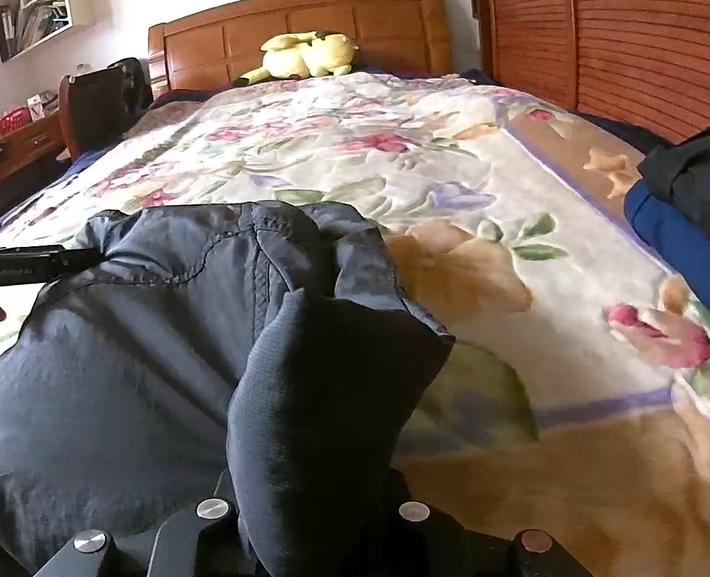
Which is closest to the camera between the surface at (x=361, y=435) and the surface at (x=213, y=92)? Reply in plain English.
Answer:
Closer: the surface at (x=361, y=435)
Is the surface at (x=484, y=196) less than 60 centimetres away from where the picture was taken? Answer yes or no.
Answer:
Yes.
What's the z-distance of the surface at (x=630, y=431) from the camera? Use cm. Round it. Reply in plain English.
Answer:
Depth: 18 centimetres.
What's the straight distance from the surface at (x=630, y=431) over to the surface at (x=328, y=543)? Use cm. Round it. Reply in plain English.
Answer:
Around 20 centimetres, point to point.
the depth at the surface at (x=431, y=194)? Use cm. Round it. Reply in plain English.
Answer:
I'd say 50 centimetres.
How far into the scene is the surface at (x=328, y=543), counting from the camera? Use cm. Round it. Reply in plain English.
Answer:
6 centimetres.
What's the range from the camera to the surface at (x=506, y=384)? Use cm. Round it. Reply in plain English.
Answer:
That's 22 centimetres.
